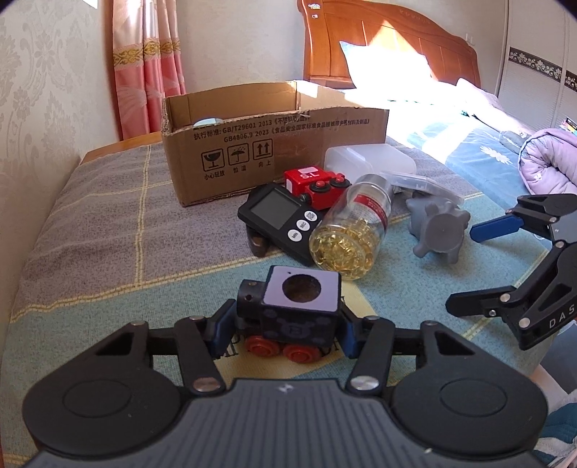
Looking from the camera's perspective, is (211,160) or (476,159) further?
(476,159)

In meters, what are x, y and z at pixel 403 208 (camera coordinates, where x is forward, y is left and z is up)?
(0.259, -0.123, 0.035)

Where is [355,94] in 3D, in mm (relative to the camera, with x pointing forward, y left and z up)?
(1175, -353, 746)

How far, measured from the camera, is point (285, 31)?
1157 millimetres

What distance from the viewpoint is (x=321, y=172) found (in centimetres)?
24.9

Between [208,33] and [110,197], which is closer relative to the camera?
[110,197]

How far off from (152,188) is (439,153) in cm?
78.0

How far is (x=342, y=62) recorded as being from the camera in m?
1.213

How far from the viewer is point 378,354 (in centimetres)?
7.4

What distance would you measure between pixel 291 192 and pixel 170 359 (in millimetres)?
179

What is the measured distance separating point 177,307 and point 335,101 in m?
0.360

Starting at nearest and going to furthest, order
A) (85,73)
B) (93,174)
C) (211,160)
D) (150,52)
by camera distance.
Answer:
(211,160), (93,174), (85,73), (150,52)

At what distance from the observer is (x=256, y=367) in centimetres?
13.9

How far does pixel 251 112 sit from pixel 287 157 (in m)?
0.248

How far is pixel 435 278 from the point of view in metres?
0.189

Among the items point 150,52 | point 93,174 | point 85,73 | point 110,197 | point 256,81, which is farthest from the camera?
point 256,81

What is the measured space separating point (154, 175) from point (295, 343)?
27.6 cm

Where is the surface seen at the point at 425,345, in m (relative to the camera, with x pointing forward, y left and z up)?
(0.077, -0.047, -0.035)

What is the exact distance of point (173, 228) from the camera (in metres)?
0.224

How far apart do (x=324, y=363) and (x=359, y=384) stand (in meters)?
0.088

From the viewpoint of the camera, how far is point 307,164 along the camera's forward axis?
0.914ft

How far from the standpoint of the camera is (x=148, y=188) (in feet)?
0.900

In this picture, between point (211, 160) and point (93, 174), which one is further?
point (93, 174)
